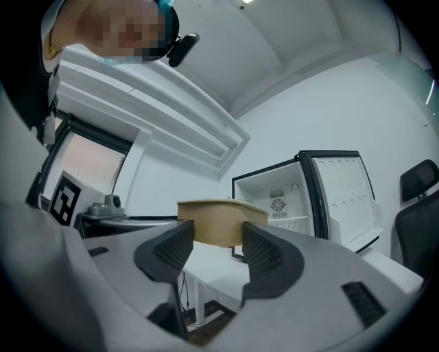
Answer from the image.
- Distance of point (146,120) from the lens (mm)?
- approx. 867 mm
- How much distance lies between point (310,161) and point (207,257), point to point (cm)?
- approx. 70 cm
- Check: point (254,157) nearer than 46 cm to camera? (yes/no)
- no
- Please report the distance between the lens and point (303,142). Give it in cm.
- approx. 71 cm
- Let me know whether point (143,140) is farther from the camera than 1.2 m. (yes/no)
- no
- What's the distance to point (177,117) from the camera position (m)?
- approx. 1.01 m
